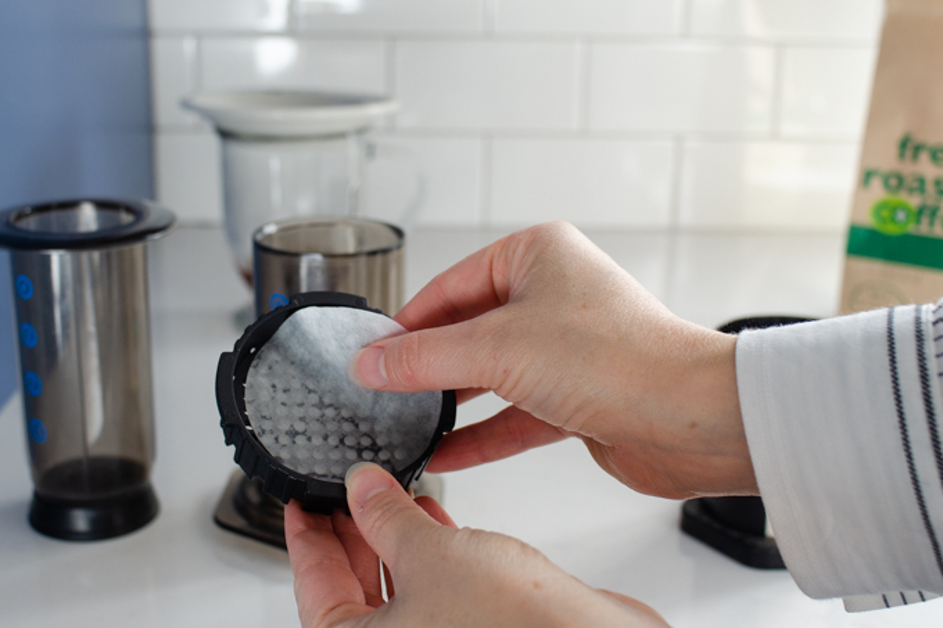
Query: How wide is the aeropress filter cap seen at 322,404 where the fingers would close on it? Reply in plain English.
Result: A gripper closing on the aeropress filter cap seen at 322,404 needs an opening of about 7 cm.
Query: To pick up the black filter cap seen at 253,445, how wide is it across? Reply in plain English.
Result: Edge to edge, the black filter cap seen at 253,445 spans 6 cm.
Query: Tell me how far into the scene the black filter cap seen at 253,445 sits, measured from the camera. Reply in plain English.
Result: The camera's distance to the black filter cap seen at 253,445 comes out to 39 cm.
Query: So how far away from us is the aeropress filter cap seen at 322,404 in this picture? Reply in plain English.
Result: The camera's distance to the aeropress filter cap seen at 322,404 comes out to 41 cm.
